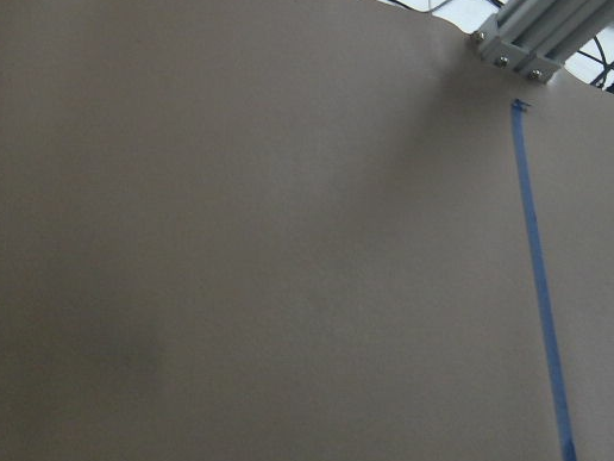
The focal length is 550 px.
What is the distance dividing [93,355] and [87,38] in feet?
0.578

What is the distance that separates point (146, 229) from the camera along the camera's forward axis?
0.270m

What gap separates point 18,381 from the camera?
22.1cm

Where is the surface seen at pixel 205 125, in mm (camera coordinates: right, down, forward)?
(-57, -59, 310)

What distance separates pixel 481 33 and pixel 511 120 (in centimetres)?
7.2

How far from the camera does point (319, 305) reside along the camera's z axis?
28.9 cm

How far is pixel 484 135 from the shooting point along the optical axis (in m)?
0.403

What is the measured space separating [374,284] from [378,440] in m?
0.081

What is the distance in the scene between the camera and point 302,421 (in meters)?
0.259

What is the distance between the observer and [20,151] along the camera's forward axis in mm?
261

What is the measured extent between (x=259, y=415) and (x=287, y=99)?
18.8 cm

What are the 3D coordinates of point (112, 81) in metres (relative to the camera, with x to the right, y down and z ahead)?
(-0.106, -0.081, 0.297)

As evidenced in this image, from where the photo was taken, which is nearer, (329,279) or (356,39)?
(329,279)

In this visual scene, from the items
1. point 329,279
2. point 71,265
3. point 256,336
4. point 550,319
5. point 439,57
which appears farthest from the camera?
point 439,57

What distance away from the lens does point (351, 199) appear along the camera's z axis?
329mm

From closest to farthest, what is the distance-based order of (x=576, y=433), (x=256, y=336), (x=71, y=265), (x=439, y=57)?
(x=71, y=265) < (x=256, y=336) < (x=576, y=433) < (x=439, y=57)

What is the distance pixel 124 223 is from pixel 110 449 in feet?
0.334

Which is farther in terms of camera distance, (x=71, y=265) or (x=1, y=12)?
(x=1, y=12)

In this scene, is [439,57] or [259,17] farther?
[439,57]

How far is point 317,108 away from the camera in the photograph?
0.349 m

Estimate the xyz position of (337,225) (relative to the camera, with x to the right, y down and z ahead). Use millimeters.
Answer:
(17, -3, 317)

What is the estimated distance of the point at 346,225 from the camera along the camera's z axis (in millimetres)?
319

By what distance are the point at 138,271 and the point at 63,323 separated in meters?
0.040
